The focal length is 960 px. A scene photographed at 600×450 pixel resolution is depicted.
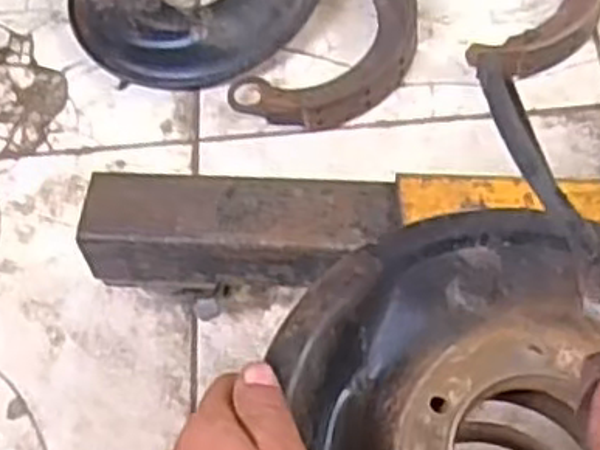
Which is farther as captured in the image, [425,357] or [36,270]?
[36,270]

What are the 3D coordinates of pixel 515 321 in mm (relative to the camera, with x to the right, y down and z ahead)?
(108, 48, 480)

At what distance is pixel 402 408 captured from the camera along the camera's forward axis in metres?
0.450

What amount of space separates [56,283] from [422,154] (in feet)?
1.179

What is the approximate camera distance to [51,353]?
825 mm

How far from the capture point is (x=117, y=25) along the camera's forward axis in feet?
3.197

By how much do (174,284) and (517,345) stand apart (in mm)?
327

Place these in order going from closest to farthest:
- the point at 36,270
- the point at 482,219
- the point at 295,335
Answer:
the point at 295,335
the point at 482,219
the point at 36,270

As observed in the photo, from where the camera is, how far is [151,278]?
0.716 metres

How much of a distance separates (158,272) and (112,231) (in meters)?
0.047

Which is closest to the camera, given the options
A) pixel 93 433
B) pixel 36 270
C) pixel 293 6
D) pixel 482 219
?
pixel 482 219

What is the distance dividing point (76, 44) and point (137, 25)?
0.242 ft

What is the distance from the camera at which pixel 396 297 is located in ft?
1.580

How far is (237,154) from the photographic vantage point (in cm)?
91.6

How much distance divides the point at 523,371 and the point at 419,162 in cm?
47.5

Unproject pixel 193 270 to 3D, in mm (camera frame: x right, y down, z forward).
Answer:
(-78, 33, 707)

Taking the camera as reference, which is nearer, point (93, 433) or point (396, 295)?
point (396, 295)

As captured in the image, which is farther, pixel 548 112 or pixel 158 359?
pixel 548 112

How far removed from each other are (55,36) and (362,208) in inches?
18.75

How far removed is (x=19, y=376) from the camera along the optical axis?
2.673 feet

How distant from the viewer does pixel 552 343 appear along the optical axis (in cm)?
47.2

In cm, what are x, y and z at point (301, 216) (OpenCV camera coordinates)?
(0.1, -0.6, 68.8)

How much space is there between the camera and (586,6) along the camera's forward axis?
926mm
